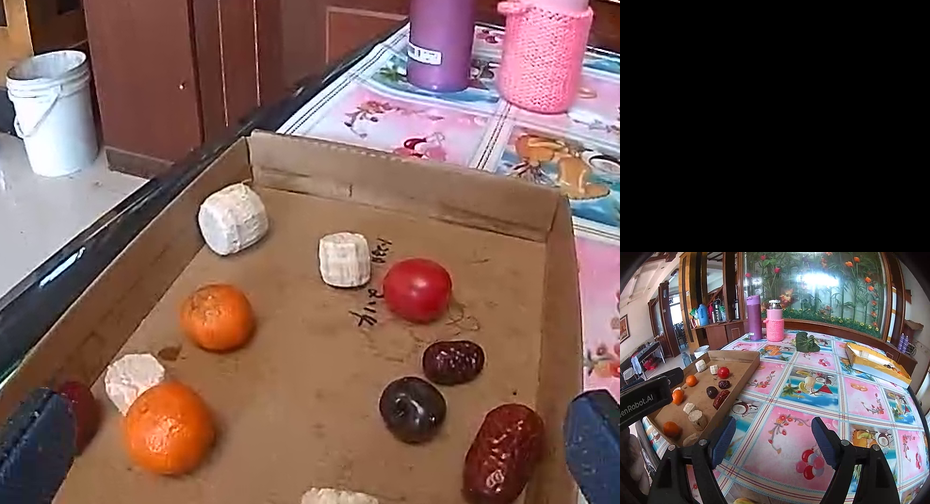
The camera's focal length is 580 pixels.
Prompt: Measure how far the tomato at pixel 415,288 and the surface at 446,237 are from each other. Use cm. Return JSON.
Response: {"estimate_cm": 8.0}

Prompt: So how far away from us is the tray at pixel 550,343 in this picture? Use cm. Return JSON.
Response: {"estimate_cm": 25.8}

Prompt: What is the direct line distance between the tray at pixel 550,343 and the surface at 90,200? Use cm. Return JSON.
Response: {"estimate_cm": 174.2}

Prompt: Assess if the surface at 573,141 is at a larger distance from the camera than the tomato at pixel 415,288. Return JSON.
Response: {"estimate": true}

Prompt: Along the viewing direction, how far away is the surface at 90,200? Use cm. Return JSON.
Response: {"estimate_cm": 177.9}

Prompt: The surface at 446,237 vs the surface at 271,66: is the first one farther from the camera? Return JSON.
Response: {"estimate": false}

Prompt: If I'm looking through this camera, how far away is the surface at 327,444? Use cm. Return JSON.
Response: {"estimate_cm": 22.8}

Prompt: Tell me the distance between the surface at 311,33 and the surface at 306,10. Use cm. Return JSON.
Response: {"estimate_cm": 6.4}

